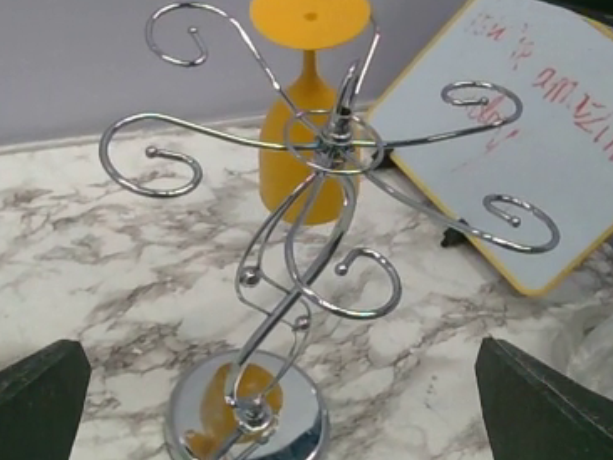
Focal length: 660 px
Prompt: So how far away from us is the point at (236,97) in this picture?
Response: 89.1 cm

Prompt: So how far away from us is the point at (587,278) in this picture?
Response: 82.9 cm

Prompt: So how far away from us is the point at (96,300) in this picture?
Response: 64.2 cm

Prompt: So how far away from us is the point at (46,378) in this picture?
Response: 12.5 cm

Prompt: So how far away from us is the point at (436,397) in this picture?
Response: 64.9 cm

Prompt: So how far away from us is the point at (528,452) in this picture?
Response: 11.4 cm

